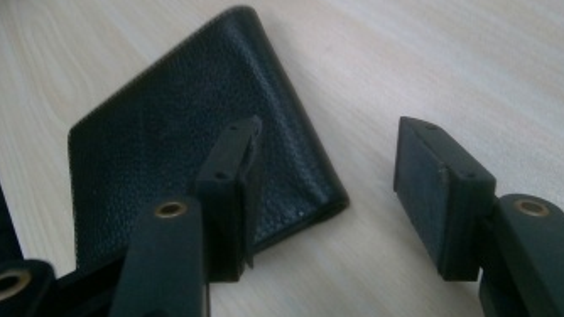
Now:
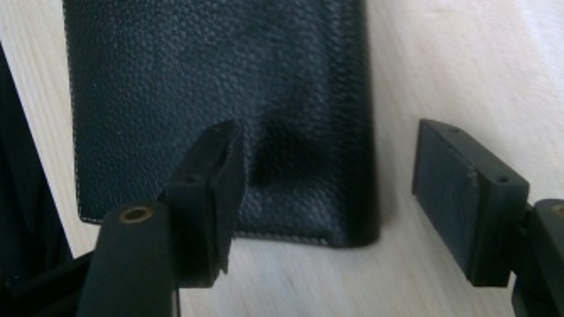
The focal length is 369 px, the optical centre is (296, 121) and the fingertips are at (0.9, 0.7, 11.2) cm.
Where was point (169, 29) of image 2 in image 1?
[150, 133]
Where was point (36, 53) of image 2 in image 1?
[38, 200]
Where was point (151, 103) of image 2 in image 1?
[139, 191]
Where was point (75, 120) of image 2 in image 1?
[76, 224]
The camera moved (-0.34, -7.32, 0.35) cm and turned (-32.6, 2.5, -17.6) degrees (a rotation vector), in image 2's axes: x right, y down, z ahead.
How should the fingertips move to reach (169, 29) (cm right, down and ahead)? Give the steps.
In image 1: (150, 133)
Lens distortion: small
Without the rotation = (150, 133) rotated by (32.6, -2.5, 17.6) degrees = (140, -161)
Parallax in y = -161 − 29 = -190 px
Pixels from centre = -161 − 121 = -282 px
Depth = (focal length × move down − pixels from centre × move ahead) / parallax = (369 × (-7.32) − (-282) × 0.35) / (-190) = (-2701.08 − (-98.7)) / (-190) = -2602.38 / (-190) = 13.7 cm
Right of the camera = (x − centre x) × depth / focal length = (169 − 296) × 13.7 / 369 = -4.7 cm
Down from the camera = (y − centre y) × depth / focal length = (29 − 121) × 13.7 / 369 = -3.4 cm
Offset = (right, down, depth) − fingertips = (-4.7, -3.4, 13.7) − (0.9, 0.7, 11.2) = (-5.6, -4.1, 2.5) cm
Would closing now pinch that exact spot? no
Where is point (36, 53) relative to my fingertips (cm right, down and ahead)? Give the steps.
In image 1: (38, 200)
Lens distortion: small
Without the rotation = (38, 200) rotated by (32.6, -2.5, 17.6) degrees = (4, -116)
Parallax in y = -116 − 53 = -169 px
Pixels from centre = -116 − 121 = -237 px
Depth = (focal length × move down − pixels from centre × move ahead) / parallax = (369 × (-7.32) − (-237) × 0.35) / (-169) = (-2701.08 − (-82.95)) / (-169) = -2618.13 / (-169) = 15.5 cm
Right of the camera ≈ -11.1 cm
Down from the camera ≈ -2.9 cm
Offset = (right, down, depth) − fingertips = (-11.1, -2.9, 15.5) − (0.9, 0.7, 11.2) = (-12.0, -3.6, 4.3) cm
Would closing now pinch that exact spot? no
